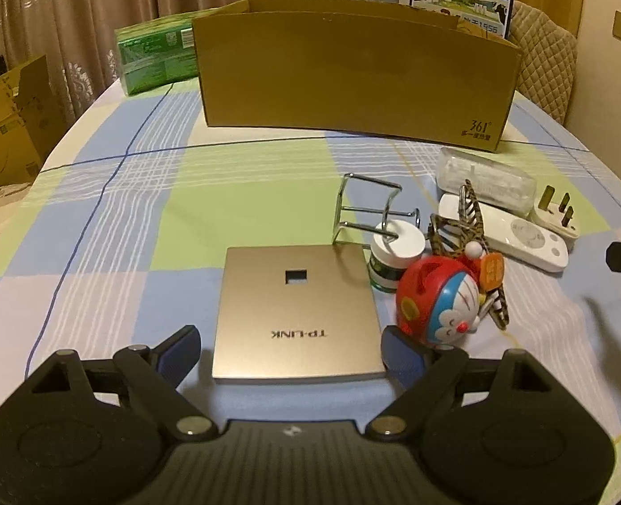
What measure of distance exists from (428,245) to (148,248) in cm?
18.8

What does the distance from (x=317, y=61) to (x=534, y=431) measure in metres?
0.320

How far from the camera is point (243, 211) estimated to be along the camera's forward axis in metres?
0.247

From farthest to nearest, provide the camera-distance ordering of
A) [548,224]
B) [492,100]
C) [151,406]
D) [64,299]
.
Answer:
1. [492,100]
2. [548,224]
3. [64,299]
4. [151,406]

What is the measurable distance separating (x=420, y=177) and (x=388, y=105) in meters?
0.085

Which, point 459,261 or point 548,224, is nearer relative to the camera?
point 459,261

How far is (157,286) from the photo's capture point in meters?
0.194

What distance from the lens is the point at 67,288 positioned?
186 mm

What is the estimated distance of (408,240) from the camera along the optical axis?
18.2cm

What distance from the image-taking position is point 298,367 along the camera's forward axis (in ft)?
0.503

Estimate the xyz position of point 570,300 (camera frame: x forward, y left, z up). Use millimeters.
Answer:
(189, -195, -36)

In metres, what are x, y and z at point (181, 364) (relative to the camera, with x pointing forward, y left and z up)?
(0.116, 0.049, -0.043)

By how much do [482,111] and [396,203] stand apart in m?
0.163

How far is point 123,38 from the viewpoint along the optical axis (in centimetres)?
37.2

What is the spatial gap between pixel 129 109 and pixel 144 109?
0.028 metres

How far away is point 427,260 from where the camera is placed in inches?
6.41

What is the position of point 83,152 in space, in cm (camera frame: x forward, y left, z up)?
(31.7, 27.1, 12.0)

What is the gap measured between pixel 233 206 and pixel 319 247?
8.4cm

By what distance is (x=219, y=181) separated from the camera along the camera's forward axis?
275 millimetres

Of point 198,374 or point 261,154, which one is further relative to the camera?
point 261,154

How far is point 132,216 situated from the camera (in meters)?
0.240

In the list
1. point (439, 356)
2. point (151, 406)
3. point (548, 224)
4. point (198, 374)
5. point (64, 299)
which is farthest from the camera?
point (548, 224)

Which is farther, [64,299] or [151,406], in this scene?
[64,299]
